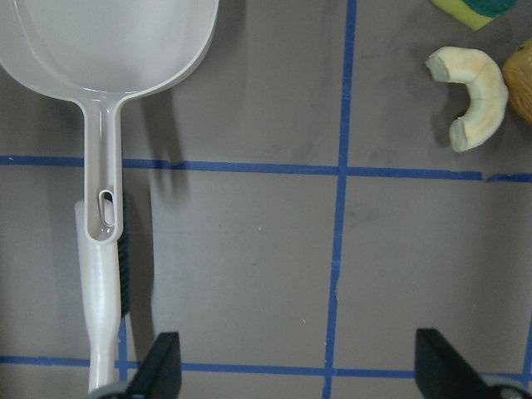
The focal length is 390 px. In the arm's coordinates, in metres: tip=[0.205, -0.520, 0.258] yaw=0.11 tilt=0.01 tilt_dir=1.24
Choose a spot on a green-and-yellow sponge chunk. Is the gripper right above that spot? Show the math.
Green-and-yellow sponge chunk: pixel (471, 17)
Spot straight below the gripper: (279, 230)
Offset right in the picture: about 0.194 m
Offset up in the picture: about 0.215 m
Picture right, in the arm's axes = (cos(yaw), sin(yaw)) = (cos(0.11), sin(0.11)) = (0.994, 0.110)
Picture up, in the arm's axes = (-sin(yaw), cos(yaw)) = (-0.110, 0.994)
Move = offset right * picture right + offset up * picture up = 0.194 * (0.994, 0.110) + 0.215 * (-0.110, 0.994) = (0.169, 0.235) m
Goal = tip + move = (0.205, -0.520) + (0.169, 0.235) = (0.374, -0.285) m
Length of the move = sqrt(0.169^2 + 0.235^2) = 0.289 m
Lined up (within 0.02 m)? 0.289 >= 0.02, so no
